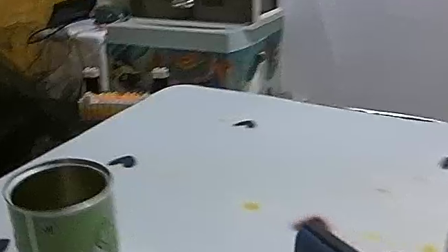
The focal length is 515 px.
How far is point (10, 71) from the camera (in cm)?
93.3
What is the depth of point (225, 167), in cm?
50.7
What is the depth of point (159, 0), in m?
1.181
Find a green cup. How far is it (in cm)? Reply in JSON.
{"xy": [65, 233], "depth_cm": 30.4}
